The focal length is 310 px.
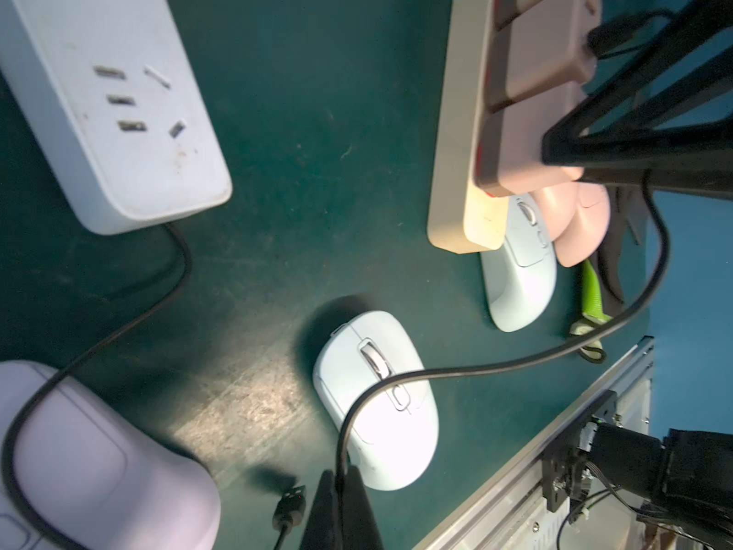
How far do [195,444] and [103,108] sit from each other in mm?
119

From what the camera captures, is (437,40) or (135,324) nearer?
(135,324)

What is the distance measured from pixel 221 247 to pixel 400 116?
13.0cm

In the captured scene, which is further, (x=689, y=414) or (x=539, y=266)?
(x=689, y=414)

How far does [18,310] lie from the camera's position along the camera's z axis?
0.089 metres

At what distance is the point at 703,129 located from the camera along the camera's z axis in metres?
0.123

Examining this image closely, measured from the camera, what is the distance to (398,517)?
202 mm

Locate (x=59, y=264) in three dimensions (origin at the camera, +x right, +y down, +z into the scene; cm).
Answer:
(-10.4, -0.4, 9.6)

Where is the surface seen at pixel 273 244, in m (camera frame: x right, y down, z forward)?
(-0.045, -0.013, 0.145)

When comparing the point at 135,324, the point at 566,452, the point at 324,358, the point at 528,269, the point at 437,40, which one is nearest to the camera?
the point at 135,324

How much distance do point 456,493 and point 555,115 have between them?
24.9 centimetres

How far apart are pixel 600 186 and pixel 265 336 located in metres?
0.318

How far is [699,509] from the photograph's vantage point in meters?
0.292

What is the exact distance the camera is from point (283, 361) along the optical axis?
0.490 ft

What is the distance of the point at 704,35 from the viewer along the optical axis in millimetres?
133

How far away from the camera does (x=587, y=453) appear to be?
37.1cm

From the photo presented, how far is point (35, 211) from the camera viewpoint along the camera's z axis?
9.3 centimetres
